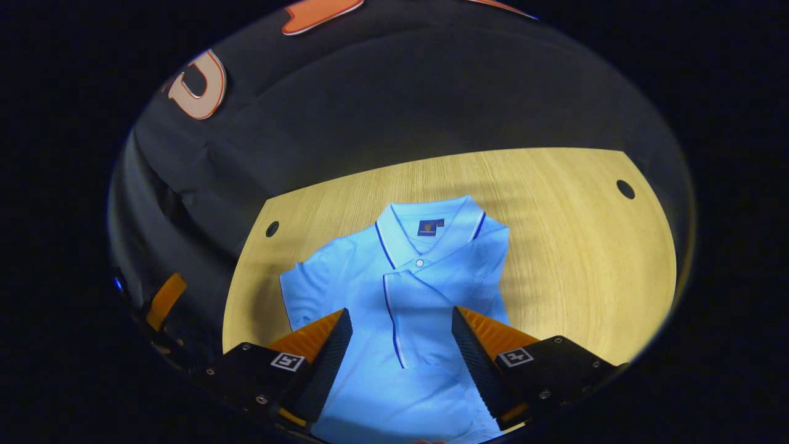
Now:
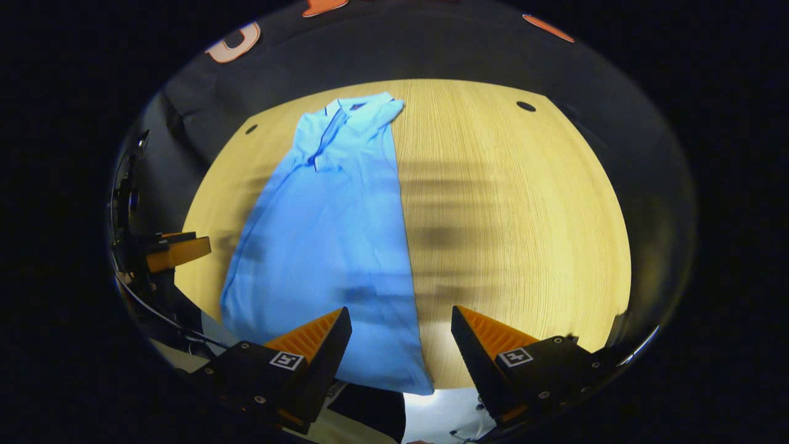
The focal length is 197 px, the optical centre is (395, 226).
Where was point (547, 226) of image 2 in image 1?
out of view
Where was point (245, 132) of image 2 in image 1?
[268, 229]
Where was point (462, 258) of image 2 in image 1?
out of view
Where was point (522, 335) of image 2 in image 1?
on the gripper
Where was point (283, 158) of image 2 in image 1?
hidden
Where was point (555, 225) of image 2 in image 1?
out of view
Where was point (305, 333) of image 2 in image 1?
on the gripper
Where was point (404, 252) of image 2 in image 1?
out of view
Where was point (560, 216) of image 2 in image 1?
out of view
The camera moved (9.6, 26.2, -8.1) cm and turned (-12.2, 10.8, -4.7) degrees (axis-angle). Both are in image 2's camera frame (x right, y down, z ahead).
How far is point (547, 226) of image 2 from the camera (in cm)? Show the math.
Same point in image 1: out of view, so can't triangulate
Depth ≈ 21.4 cm
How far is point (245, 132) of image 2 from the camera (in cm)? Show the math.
Same point in image 1: (268, 229)
Lens distortion: too large to triangulate
Depth ≈ 46.5 cm
